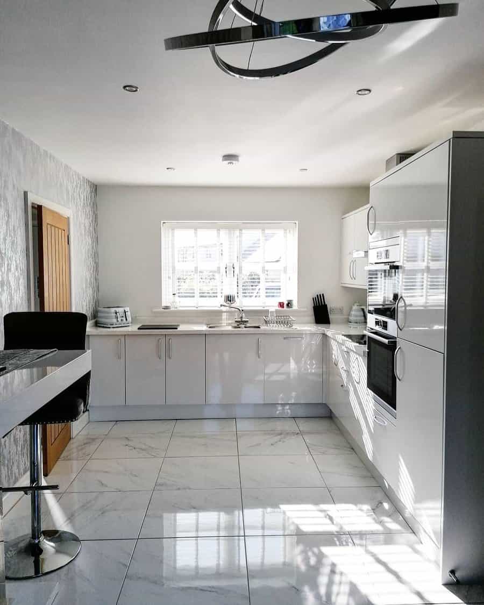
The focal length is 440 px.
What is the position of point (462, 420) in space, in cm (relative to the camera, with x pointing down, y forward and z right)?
(53, 198, 100)

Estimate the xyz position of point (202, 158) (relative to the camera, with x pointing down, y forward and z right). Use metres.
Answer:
(-1.21, 3.67, -0.33)

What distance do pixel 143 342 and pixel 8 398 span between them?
3.28 meters

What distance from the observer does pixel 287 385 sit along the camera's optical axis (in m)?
4.41

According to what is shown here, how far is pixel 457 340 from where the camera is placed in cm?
196

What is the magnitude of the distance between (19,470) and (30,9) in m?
2.65

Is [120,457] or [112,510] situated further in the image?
[120,457]

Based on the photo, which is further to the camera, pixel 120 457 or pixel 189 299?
pixel 189 299

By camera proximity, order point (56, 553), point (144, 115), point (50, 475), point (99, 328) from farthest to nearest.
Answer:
point (99, 328) > point (50, 475) > point (144, 115) > point (56, 553)

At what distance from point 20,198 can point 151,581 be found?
2476 millimetres

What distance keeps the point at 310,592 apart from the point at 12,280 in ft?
8.12

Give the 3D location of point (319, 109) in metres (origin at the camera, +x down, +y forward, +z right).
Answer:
(-1.14, 2.59, 0.46)

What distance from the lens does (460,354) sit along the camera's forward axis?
196cm

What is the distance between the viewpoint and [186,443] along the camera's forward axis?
3.81m

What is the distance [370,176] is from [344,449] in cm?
263

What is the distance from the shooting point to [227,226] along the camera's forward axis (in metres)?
5.02

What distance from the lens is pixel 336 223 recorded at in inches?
197

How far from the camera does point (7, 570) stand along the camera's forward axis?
6.92ft

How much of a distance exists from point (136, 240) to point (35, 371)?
368 cm

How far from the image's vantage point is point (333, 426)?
425 cm

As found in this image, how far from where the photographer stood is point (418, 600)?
195cm

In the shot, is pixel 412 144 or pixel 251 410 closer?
pixel 412 144

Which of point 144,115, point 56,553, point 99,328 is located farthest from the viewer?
point 99,328
